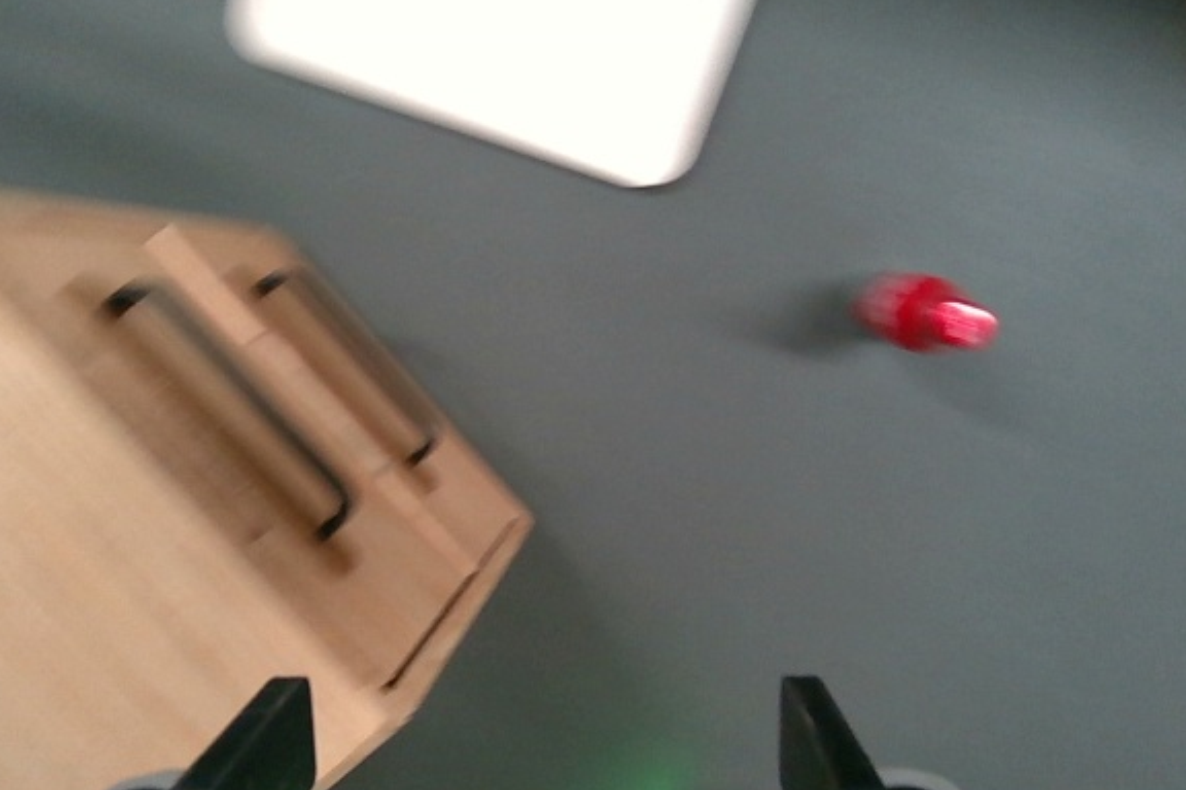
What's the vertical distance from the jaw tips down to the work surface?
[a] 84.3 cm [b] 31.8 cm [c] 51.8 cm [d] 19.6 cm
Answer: c
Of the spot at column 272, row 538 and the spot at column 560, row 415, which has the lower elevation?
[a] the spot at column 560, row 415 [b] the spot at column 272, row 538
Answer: a
